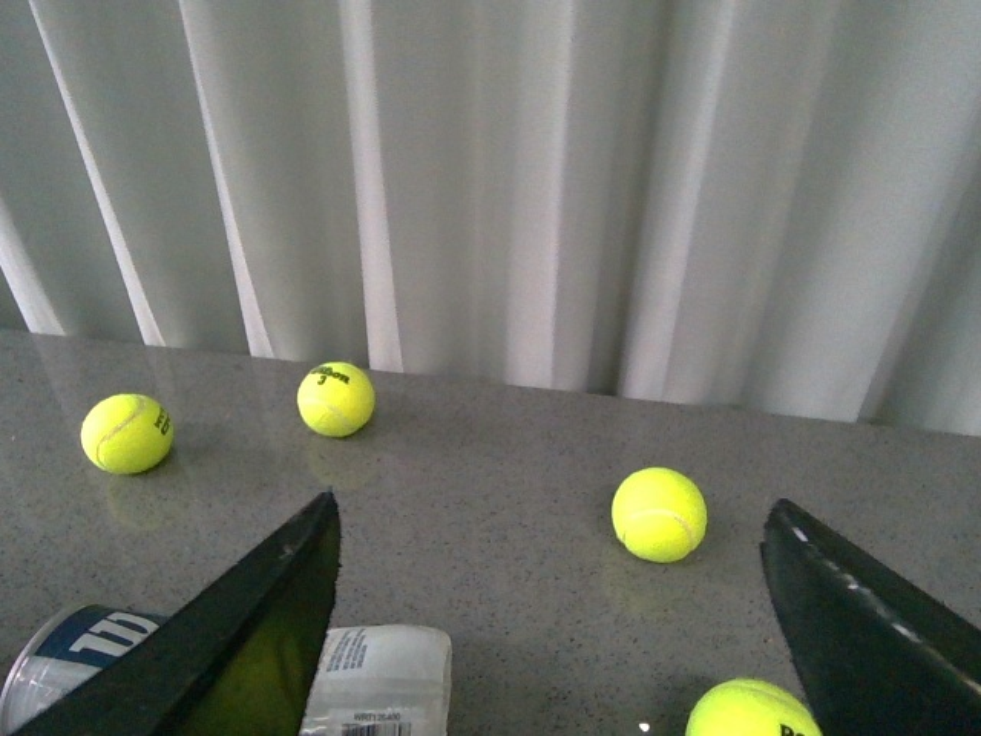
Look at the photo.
Q: Looking at the image, does the can located at (83, 637) sit to the right of the end effector? Return a boolean.
A: false
Q: Tell me how much farther the gripper must advance to line up with the can located at (83, 637). Give it in m.
A: 0.112 m along the approach axis.
Q: How far is the can located at (83, 637) displaced vertically from the end effector's aim, in the end effector frame, in m?
A: About 0.184 m down.
Q: By how much, and which way, is the ball located at (659, 506) off to the side of the gripper, in m?
A: 0.109 m to the right, approximately.
Q: Suppose you drive the end effector forward by 0.37 m. Would you still come up short of the ball located at (659, 506)? Return a boolean.
A: false
